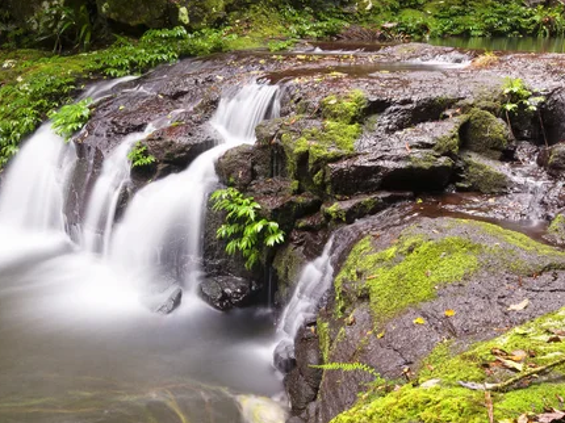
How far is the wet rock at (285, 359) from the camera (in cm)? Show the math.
Edge pixels: (284, 340), (284, 374)
Physical size ≈ 30.5 cm
Size in pixels = 374 − 340 = 34 px
Focal length ≈ 510 px
Depth = focal length × physical size ÷ size in pixels = 510 × 30.5 ÷ 34 = 457.5 cm
